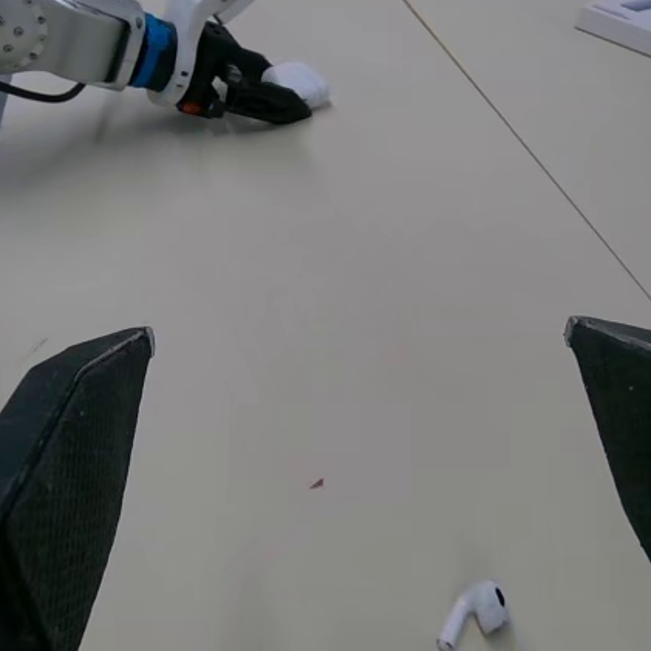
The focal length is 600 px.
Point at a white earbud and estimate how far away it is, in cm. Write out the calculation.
Pixel: (483, 600)
Endpoints: (444, 626), (505, 599)
Span in pixels = √((505 − 444)² + (626 − 599)²) = 67 px
True span ≈ 2.7 cm
Distance = focal length × true span / span in pixels = 600 × 2.7 / 67 = 24.2 cm
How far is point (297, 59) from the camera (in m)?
0.55
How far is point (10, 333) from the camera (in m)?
0.32
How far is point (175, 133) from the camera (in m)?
0.45
